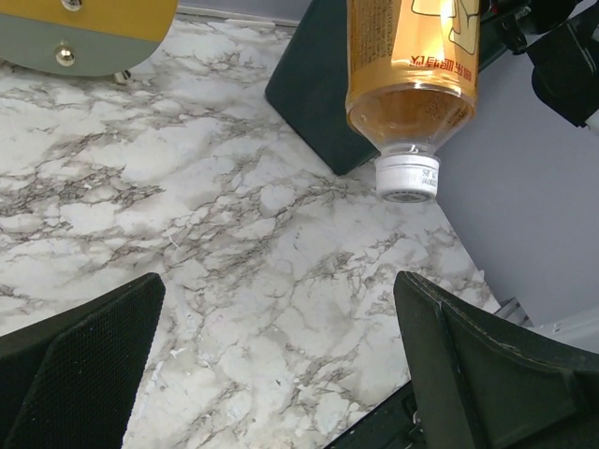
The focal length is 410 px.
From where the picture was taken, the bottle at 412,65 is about 7.4 in away.
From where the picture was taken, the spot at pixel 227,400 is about 17.8 in away.
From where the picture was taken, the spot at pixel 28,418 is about 2.9 in away.
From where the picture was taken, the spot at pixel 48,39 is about 18.2 in away.
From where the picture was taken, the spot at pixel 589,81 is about 13.4 in away.
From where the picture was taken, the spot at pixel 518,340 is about 3.3 in away.
